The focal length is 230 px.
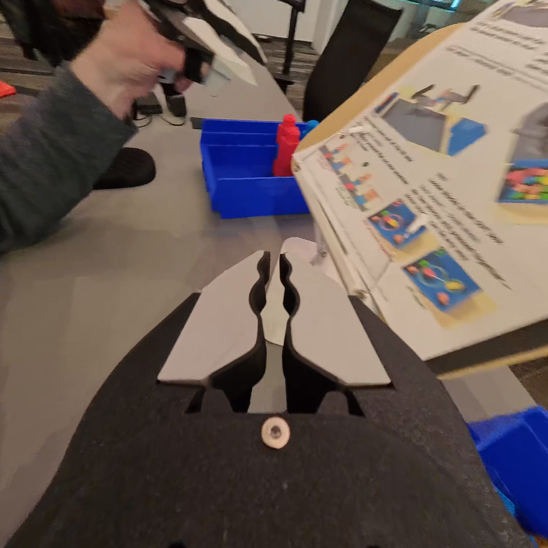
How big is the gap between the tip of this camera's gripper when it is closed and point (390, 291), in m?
0.117

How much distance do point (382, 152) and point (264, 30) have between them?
5364mm

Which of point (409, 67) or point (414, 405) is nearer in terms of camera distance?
point (414, 405)

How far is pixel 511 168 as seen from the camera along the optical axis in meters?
0.182

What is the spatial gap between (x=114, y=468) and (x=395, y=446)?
55 millimetres

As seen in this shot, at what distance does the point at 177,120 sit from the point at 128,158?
347 mm

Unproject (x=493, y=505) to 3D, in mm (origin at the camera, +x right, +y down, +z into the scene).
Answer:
(41, 43, 43)

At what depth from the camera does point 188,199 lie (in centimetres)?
49.2

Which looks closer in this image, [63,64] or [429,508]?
[429,508]

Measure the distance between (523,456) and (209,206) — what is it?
1.960 feet

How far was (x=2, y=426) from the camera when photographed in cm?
24.8

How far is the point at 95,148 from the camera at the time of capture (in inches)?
12.91

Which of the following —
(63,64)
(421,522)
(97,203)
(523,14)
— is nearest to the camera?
(421,522)

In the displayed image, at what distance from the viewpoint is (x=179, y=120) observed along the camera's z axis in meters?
0.748

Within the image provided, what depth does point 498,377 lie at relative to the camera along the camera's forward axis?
0.372m

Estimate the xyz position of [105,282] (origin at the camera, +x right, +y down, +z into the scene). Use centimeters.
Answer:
(-26.3, 1.3, 35.8)

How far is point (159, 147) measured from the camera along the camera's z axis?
22.85 inches

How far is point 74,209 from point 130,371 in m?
0.524

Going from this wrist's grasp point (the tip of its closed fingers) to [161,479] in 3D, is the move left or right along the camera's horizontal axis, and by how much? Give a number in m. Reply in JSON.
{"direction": "left", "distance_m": 0.022}

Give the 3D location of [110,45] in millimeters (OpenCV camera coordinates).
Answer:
(-189, -264, 266)

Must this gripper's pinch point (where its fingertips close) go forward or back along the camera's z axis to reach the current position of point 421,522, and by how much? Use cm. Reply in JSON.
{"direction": "back", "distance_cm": 10.4}

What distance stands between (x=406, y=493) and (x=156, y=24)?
0.418 metres

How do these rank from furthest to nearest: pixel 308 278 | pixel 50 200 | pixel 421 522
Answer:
pixel 50 200, pixel 308 278, pixel 421 522

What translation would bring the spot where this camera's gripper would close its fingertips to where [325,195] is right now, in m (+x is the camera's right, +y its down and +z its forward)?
(0.059, -0.080, 0.122)

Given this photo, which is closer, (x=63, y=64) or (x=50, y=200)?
(x=63, y=64)

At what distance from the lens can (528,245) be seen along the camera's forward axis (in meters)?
0.161

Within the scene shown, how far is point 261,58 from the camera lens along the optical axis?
1.014 ft
